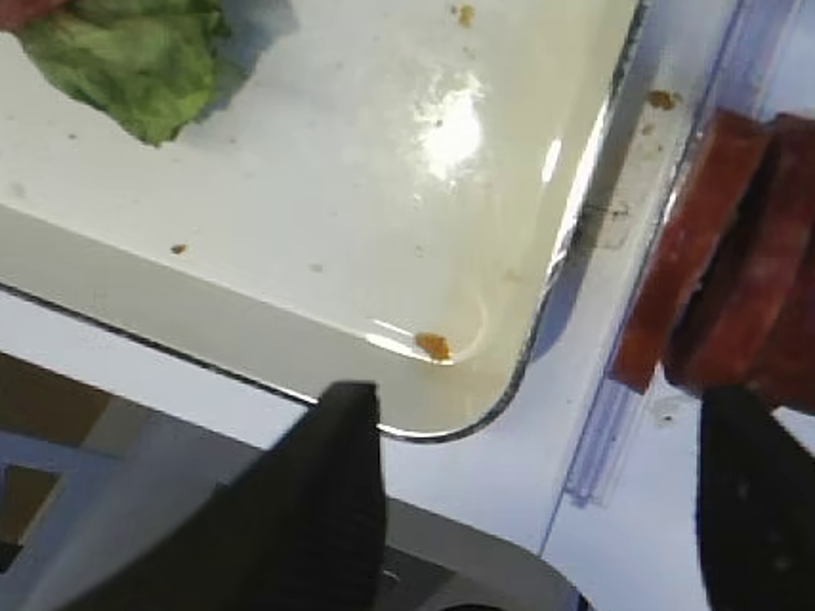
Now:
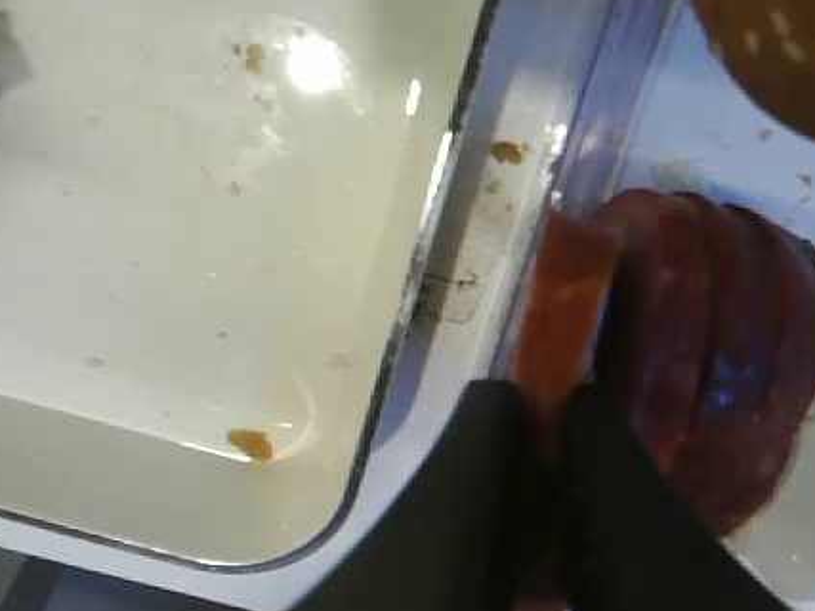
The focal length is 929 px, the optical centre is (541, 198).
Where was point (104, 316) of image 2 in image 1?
[329, 228]
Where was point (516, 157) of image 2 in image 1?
[668, 104]
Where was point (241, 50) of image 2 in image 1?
[456, 10]
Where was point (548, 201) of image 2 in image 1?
[693, 143]
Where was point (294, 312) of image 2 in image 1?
[478, 231]
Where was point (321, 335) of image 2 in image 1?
[498, 252]
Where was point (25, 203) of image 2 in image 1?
[281, 132]
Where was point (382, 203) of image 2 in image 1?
[556, 139]
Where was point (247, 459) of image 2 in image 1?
[429, 359]
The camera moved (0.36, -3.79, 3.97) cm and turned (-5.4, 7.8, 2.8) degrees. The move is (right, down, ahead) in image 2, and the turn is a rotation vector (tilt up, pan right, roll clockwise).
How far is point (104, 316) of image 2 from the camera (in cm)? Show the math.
In image 1: (329, 228)
Lens distortion: small
Corrected for the turn = (329, 228) rotated by (5.4, -7.8, -2.8) degrees = (190, 154)
Disparity in y = 154 - 316 = -162 px
Pixels from centre = 154 - 198 = -44 px
Depth = (focal length * move down - pixels from centre * move ahead) / disparity = (929 * (-3.79) - (-44) * 3.97) / (-162) = (-3520.91 - (-174.68)) / (-162) = -3346.23 / (-162) = 20.7 cm
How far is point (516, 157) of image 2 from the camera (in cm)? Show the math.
In image 1: (668, 104)
Lens distortion: small
Corrected for the turn = (668, 104) rotated by (5.4, -7.8, -2.8) degrees = (535, 13)
Disparity in y = 13 - 157 = -144 px
Pixels from centre = 13 - 198 = -185 px
Depth = (focal length * move down - pixels from centre * move ahead) / disparity = (929 * (-3.79) - (-185) * 3.97) / (-144) = (-3520.91 - (-734.45)) / (-144) = -2786.46 / (-144) = 19.4 cm
